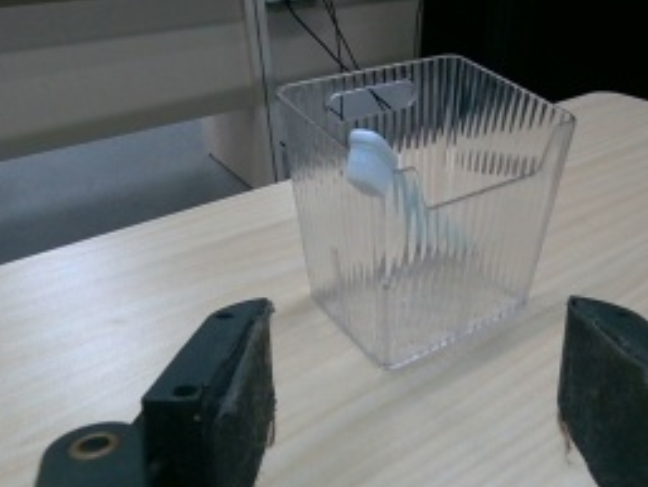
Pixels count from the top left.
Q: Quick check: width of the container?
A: The true width of the container is 5.0 inches.
